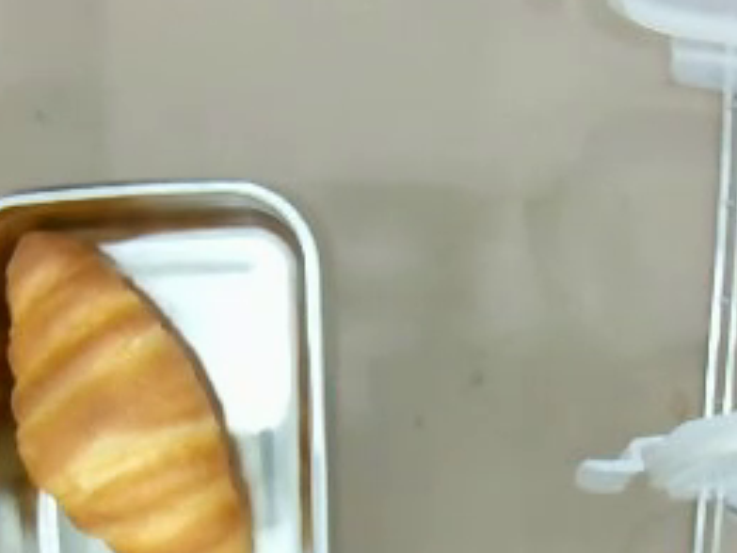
Is the separation between the point at x=625, y=193 and the camera under 8.8 inches?
Answer: no
From this vantage point, how far off is the point at x=261, y=478, in inches? Tell me briefly.
Answer: The point at x=261, y=478 has a depth from the camera of 14.9 inches.
What's the distance to the point at x=416, y=331 from the camera position, in inches? Tell me briefly.
Answer: The point at x=416, y=331 has a depth from the camera of 14.9 inches.
Give the depth of the point at x=602, y=74 relative to the camera. Answer in inches. Tell me briefly.
Answer: The camera is separated from the point at x=602, y=74 by 14.9 inches.
